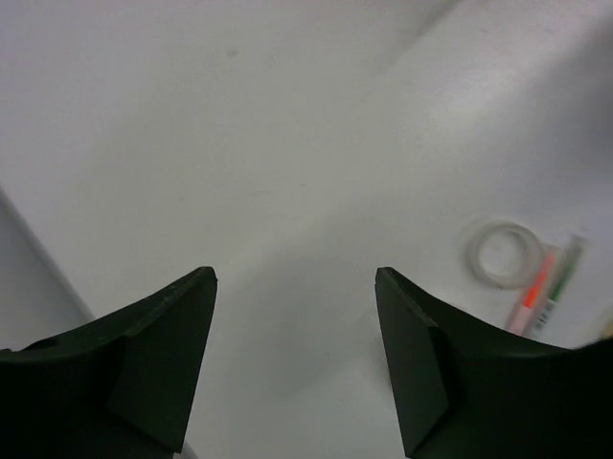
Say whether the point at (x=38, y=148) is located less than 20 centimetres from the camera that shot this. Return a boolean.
false
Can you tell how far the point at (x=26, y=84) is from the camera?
Approximately 37.7 centimetres.
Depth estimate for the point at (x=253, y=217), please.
That's 34.0 centimetres.
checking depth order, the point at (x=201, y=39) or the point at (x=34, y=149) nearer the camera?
The closer one is the point at (x=201, y=39).
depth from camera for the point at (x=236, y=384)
It's about 37.6 centimetres away.
